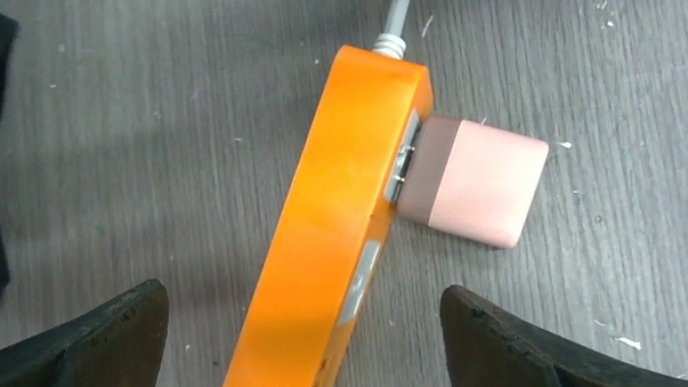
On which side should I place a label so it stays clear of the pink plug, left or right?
Left.

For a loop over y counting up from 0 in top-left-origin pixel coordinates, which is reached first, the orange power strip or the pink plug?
The orange power strip.

